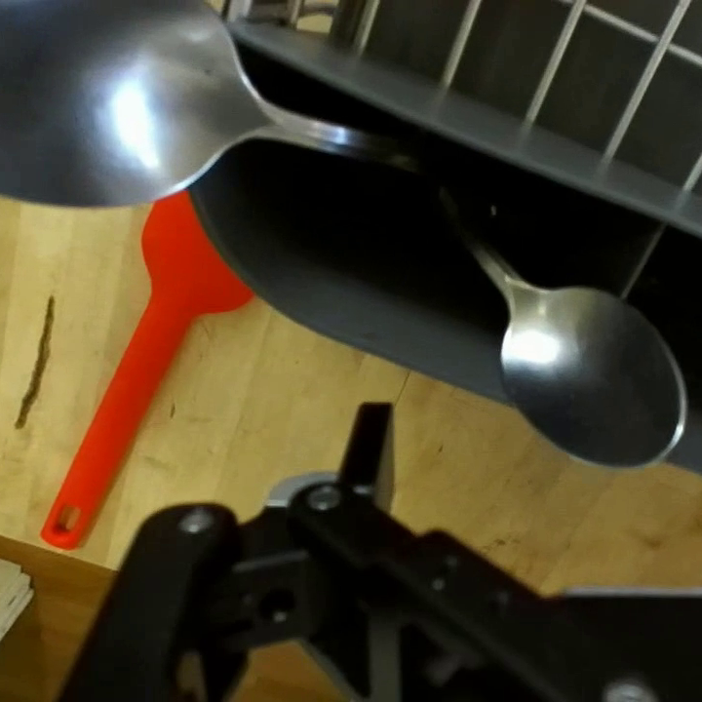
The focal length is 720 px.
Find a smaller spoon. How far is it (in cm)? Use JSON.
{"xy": [593, 374], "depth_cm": 16.0}
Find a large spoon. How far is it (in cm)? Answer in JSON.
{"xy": [62, 97], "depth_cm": 11.1}
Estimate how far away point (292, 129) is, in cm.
15.2
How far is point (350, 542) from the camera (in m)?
0.10
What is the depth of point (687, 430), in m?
0.18
